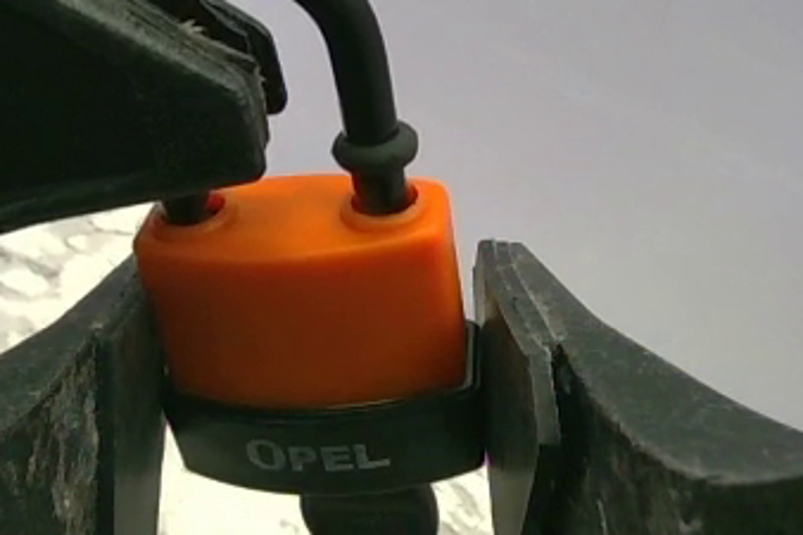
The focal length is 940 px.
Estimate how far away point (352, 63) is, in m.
0.118
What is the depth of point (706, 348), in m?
0.666
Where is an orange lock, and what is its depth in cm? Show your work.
Pixel: (298, 303)
Endpoints: (155, 310), (456, 273)
Size in the image = sqrt((456 - 155)**2 + (310 - 273)**2) = 303 px
Real size ~ 4.0 cm
Depth = focal length * real size / size in the image = 940 * 4.0 / 303 = 12.4 cm
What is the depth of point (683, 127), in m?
0.633
